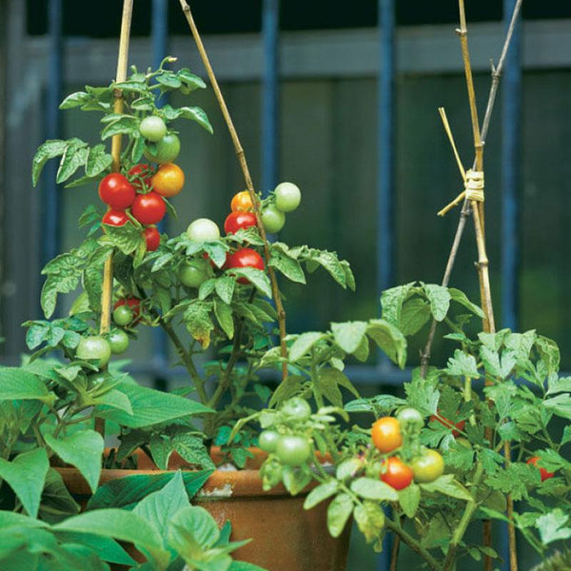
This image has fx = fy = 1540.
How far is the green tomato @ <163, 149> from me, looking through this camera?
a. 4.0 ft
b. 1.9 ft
a.
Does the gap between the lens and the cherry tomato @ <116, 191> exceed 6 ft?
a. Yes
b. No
b.
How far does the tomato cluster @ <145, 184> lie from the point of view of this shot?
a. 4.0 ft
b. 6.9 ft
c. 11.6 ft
a.
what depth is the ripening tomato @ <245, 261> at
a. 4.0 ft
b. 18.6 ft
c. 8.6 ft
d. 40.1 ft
a.
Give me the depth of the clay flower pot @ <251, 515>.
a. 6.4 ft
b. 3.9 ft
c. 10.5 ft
b.
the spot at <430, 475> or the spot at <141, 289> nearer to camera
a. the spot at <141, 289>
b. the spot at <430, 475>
b.
